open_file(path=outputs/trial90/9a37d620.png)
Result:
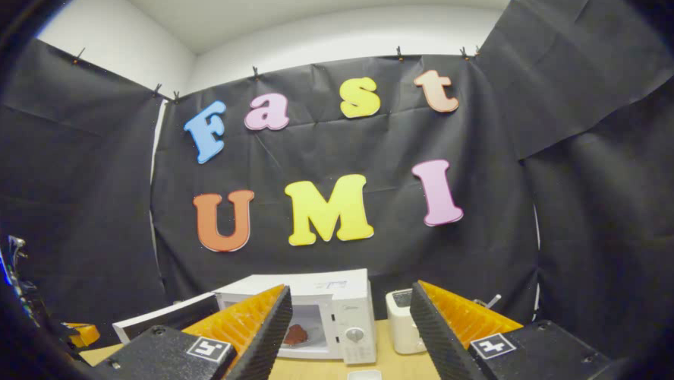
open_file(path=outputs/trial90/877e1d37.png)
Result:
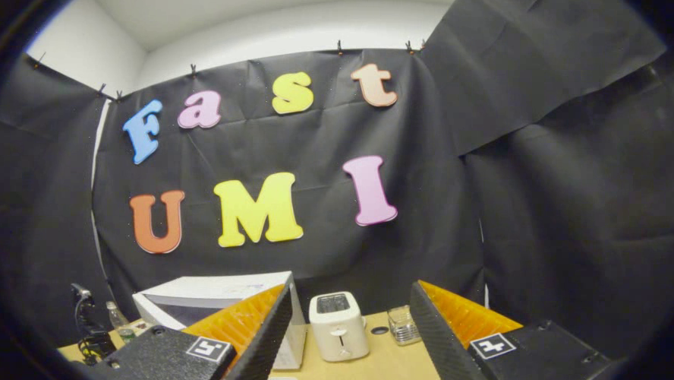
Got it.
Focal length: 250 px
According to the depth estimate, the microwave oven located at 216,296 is 48.9 cm from the camera.
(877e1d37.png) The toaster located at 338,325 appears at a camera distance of 49.2 cm.
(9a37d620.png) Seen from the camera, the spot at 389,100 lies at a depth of 113.1 cm.
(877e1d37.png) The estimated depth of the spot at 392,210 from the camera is 100.2 cm.
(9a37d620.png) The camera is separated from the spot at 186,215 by 103.4 cm.
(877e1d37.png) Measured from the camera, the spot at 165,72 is 139.6 cm away.
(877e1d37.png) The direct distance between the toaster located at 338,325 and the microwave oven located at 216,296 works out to 30.4 cm.
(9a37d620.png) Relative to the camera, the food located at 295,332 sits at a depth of 59.6 cm.
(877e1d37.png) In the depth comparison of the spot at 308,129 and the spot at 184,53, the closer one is the spot at 308,129.
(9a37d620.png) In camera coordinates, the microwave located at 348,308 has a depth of 49.6 cm.
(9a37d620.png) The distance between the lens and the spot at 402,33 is 142.2 cm.
